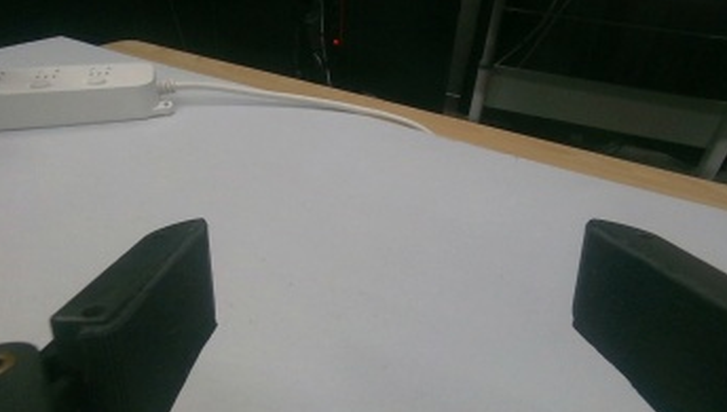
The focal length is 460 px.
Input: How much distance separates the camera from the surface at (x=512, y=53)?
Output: 1.92 m.
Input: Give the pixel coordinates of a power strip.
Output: (x=24, y=98)
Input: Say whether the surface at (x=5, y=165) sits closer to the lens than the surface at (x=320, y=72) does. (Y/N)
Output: Y.
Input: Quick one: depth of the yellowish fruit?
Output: No yellowish fruit in view, so I can't say.
